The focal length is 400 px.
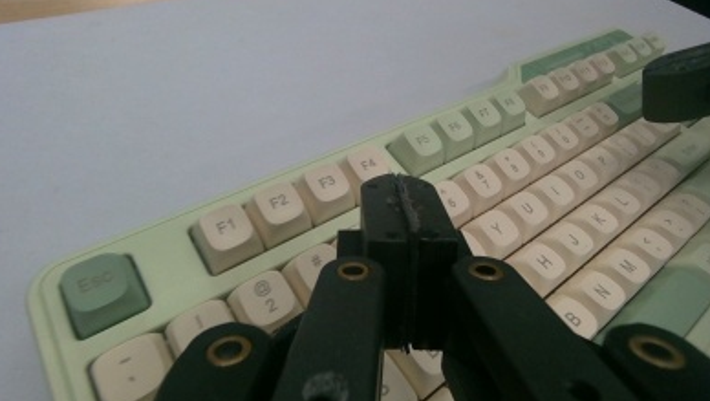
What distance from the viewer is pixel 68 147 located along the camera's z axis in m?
0.19

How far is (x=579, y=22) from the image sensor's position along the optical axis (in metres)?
0.35

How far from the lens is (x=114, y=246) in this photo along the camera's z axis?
0.405 ft

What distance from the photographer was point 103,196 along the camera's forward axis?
172 mm

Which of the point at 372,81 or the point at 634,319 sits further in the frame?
the point at 372,81

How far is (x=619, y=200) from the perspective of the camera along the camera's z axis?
168 mm

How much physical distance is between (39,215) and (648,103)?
255mm

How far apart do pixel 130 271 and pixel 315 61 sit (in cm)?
18.7

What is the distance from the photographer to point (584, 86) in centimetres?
21.5

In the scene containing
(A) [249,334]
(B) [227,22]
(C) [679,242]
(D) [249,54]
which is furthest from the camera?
(B) [227,22]

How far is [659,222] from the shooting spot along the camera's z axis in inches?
6.46

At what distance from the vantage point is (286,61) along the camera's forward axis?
0.26m

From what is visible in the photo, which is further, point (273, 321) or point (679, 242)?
point (679, 242)

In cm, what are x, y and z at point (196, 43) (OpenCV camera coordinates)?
(-10.2, -10.1, 25.5)

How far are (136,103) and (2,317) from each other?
0.397ft

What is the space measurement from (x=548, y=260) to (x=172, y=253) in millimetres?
128

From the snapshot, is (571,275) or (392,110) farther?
(392,110)

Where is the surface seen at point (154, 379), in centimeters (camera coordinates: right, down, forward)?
(-5.0, 4.5, 9.7)

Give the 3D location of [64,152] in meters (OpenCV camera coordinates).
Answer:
(-0.136, -0.022, 0.185)

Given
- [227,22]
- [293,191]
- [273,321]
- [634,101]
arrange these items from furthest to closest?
1. [227,22]
2. [634,101]
3. [293,191]
4. [273,321]

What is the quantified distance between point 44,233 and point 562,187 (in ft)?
0.70

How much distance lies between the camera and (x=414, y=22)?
0.31 meters

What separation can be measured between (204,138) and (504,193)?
0.482ft
